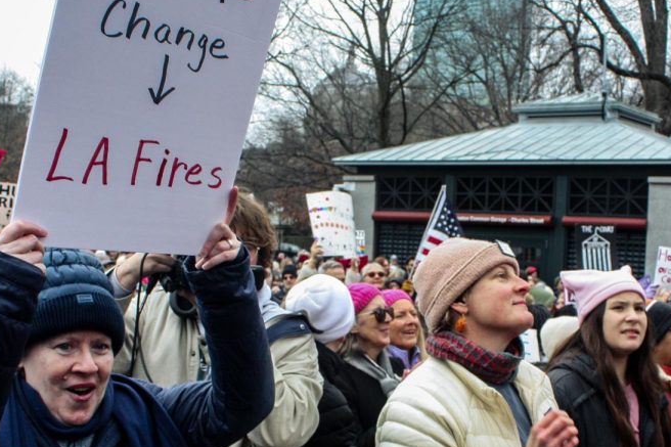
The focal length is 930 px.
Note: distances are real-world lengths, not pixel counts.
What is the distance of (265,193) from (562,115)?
13.4 meters

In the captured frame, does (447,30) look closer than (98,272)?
No

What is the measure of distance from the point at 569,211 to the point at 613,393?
64.8ft

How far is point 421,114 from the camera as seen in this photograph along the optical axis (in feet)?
118

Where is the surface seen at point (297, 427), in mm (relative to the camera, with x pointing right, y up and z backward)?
(-132, -702, -3184)

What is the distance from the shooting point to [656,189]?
2144cm

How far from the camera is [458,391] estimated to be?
9.26 ft

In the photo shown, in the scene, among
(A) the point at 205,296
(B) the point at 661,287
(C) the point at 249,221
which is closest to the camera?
(A) the point at 205,296

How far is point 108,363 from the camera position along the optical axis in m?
2.28

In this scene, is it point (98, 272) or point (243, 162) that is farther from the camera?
point (243, 162)

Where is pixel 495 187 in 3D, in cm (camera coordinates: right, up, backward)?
(410, 91, -2384)

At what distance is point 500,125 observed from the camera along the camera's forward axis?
39121mm

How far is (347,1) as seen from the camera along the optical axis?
3400 centimetres

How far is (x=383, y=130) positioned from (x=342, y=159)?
8520 millimetres

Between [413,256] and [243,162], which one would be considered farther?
[243,162]

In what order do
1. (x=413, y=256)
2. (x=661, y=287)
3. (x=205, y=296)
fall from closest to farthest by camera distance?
(x=205, y=296) < (x=661, y=287) < (x=413, y=256)

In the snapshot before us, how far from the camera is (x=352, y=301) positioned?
4.26 m

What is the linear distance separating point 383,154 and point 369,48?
9618 mm

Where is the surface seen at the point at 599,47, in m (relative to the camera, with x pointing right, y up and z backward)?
(8.37, 5.55, -29.61)

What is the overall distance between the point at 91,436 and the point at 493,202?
72.3 ft

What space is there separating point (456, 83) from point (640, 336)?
110 feet

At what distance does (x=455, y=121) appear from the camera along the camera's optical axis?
41887mm

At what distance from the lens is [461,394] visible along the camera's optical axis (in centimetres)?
282
